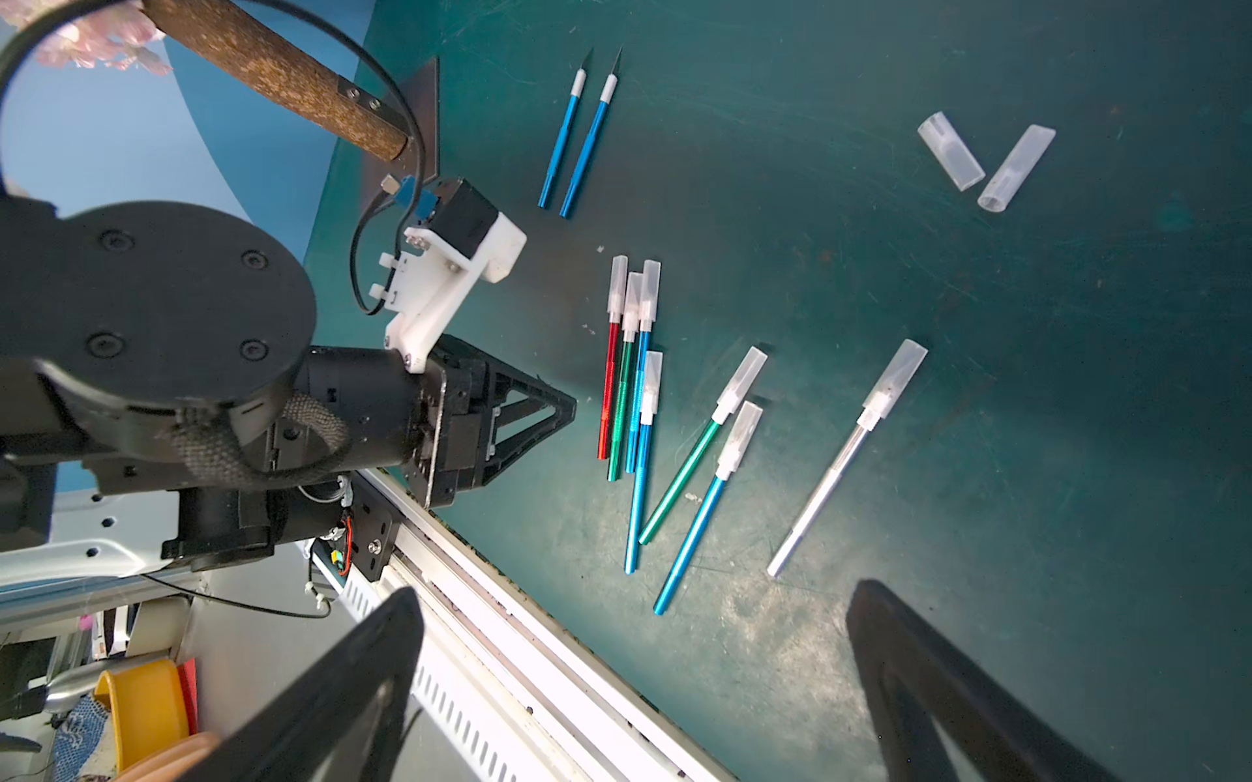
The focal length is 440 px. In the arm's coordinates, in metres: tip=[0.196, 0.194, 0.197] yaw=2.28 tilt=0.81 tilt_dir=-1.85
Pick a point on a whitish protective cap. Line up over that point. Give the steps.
Whitish protective cap: at (737, 389)
Where the gripper would land: (790, 517)
Error right in the picture ≈ -0.027 m
Error up in the picture ≈ 0.072 m
Picture right, in the arm's axes = (cos(yaw), sin(yaw)) = (cos(2.28), sin(2.28)) = (-0.651, 0.759)
Picture up, in the arm's axes = (-sin(yaw), cos(yaw)) = (-0.759, -0.651)
Move = error right × picture right + error up × picture up = -0.027 × (-0.651, 0.759) + 0.072 × (-0.759, -0.651) = (-0.037, -0.067) m
Target = tip + move = (0.196, 0.194) + (-0.037, -0.067) = (0.159, 0.127) m
Distance to move = √((-0.037)² + (-0.067)²) = 0.077 m
Lined up to begin with (within 0.02 m)? 0.077 ≥ 0.02, so no
